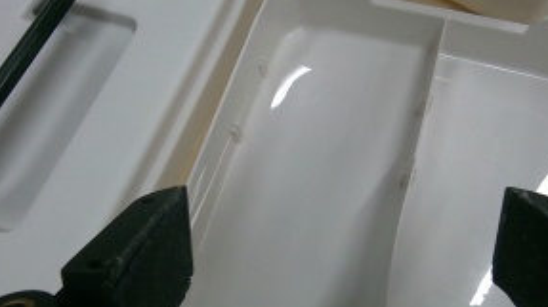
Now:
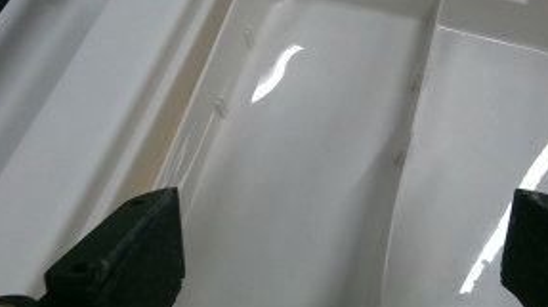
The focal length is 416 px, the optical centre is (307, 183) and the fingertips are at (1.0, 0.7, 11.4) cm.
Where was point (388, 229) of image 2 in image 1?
[393, 247]
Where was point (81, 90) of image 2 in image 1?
[109, 119]
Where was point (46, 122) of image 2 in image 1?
[78, 149]
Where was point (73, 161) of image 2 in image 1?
[102, 184]
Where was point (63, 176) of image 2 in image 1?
[94, 198]
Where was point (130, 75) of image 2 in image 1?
[154, 105]
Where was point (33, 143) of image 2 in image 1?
[66, 169]
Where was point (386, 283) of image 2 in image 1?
[391, 298]
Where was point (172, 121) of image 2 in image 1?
[191, 146]
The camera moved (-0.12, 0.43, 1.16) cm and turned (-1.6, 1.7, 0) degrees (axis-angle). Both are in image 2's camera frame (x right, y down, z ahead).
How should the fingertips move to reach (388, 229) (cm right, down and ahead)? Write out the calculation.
Same point in image 1: (393, 247)
Lens distortion: small
Corrected for the turn = (393, 247) rotated by (1.6, -1.7, 0) degrees = (380, 235)
Disparity in x = 380 - 388 = -8 px, too small to triangulate
Estimated depth ≈ 17.0 cm
Right of the camera = (x - centre x) * depth / focal length = (388 - 307) * 17.0 / 416 = 3.3 cm
Down from the camera = (y - centre y) * depth / focal length = (229 - 183) * 17.0 / 416 = 1.9 cm
Offset = (right, down, depth) - fingertips = (3.3, 1.9, 17.0) - (1.0, 0.7, 11.4) = (2.3, 1.2, 5.6) cm
Between the fingers? no
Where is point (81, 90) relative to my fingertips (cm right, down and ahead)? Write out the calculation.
Same point in image 1: (109, 119)
Lens distortion: small
Corrected for the turn = (109, 119) rotated by (1.6, -1.7, 0) degrees = (93, 106)
Disparity in y = 106 - 90 = 16 px
Pixels from centre = 106 - 183 = -77 px
Depth = (focal length * move down - pixels from centre * move ahead) / disparity = (416 * 0.43 - (-77) * 1.16) / 16 = (178.88 - (-89.32)) / 16 = 268.2 / 16 = 16.8 cm
Right of the camera = (x - centre x) * depth / focal length = (81 - 307) * 16.8 / 416 = -9.1 cm
Down from the camera = (y - centre y) * depth / focal length = (90 - 183) * 16.8 / 416 = -3.8 cm
Offset = (right, down, depth) - fingertips = (-9.1, -3.8, 16.8) - (1.0, 0.7, 11.4) = (-10.1, -4.5, 5.4) cm
Between the fingers? no
